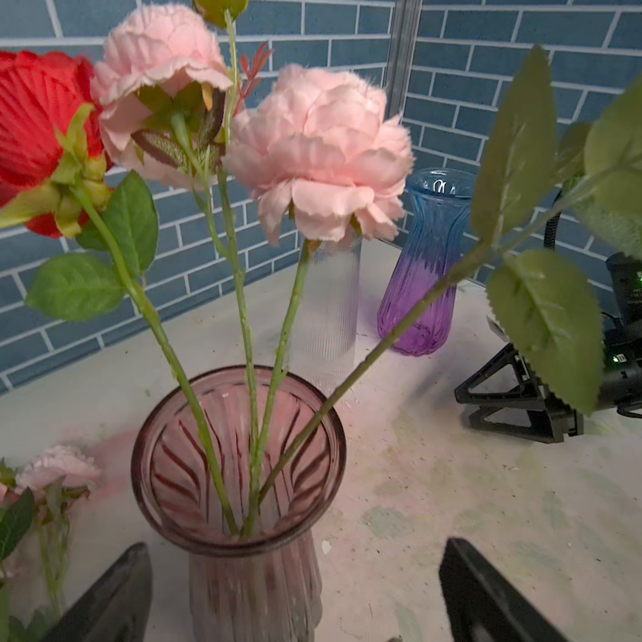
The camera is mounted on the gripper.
According to the wrist camera, the big pink bloom at (161,50) sits relative to the claw's center line at 4.6 inches up.
The lateral shift required before the jaws line up with the big pink bloom at (161,50) is 2.3 inches left.
Aligning the claw with the red rose at (3,98) in the gripper's frame takes 5.2 inches left and 4.0 inches up.
